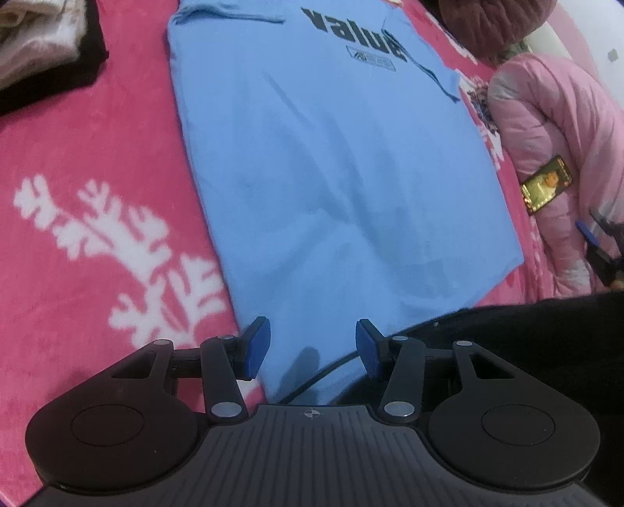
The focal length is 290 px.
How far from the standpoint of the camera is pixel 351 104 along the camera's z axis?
23.4 cm

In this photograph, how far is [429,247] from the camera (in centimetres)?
25.5

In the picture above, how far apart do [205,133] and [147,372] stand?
0.136 meters

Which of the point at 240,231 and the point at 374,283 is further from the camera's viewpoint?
the point at 374,283

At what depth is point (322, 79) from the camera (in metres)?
0.221

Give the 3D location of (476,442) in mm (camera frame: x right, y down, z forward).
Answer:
(34, 39, 44)

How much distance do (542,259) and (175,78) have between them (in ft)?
2.310

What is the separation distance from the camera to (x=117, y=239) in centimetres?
12.0

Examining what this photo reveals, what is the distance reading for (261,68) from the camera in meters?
0.188

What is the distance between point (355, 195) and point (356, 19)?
278mm

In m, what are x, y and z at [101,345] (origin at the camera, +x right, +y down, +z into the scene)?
(-0.101, 0.042, 0.107)

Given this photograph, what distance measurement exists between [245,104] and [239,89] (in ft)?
0.047

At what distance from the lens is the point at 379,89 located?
266 millimetres

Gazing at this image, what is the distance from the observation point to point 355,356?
189 millimetres

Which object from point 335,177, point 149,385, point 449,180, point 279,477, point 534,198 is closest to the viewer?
point 279,477

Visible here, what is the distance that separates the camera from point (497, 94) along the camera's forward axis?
0.460m

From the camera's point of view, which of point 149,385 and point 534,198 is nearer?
point 149,385

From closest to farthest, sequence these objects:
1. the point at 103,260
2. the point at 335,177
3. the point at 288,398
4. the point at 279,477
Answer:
the point at 279,477 → the point at 103,260 → the point at 288,398 → the point at 335,177

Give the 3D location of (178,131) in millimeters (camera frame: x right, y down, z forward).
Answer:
(-80, -74, 148)

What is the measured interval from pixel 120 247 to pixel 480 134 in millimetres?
522

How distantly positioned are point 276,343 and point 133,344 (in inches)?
3.12

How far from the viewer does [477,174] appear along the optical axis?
0.363m

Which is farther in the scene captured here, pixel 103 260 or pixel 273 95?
pixel 273 95
